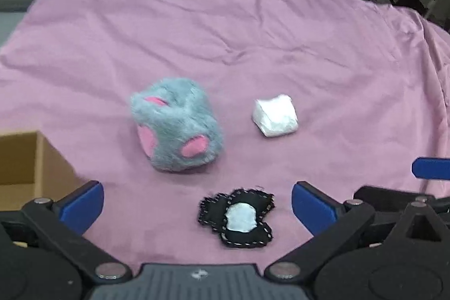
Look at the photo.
- Pick the larger one by real-world size: the grey plush paw or the white crumpled wad.
- the grey plush paw
- For the white crumpled wad, the stationary target, which direction must the grey plush paw be moved horizontally in the image?
- right
